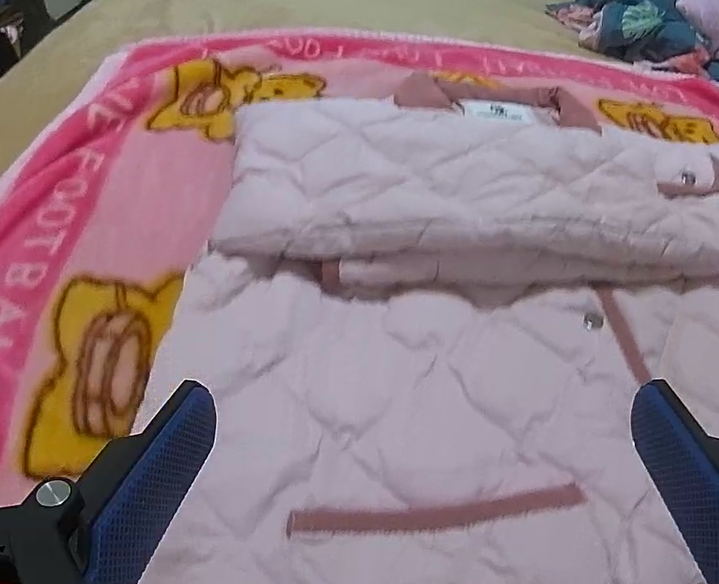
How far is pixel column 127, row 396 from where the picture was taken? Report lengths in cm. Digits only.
30.2

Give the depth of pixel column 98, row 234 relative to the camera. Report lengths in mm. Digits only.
406

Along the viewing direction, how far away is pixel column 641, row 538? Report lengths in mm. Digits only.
208

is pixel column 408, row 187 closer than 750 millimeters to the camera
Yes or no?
Yes.

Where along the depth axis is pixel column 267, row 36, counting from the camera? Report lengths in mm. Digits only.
729

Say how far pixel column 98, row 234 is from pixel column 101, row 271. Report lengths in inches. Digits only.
2.0

